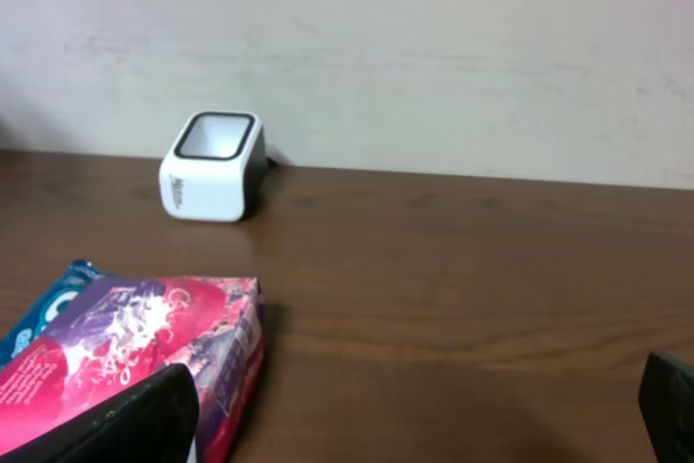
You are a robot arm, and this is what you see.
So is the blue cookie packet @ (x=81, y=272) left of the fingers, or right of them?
Left
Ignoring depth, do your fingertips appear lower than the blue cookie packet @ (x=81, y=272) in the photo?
Yes
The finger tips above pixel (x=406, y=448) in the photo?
Yes
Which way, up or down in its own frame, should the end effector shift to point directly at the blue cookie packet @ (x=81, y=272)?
Down
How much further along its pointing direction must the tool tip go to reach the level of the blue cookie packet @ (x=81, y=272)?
223 millimeters
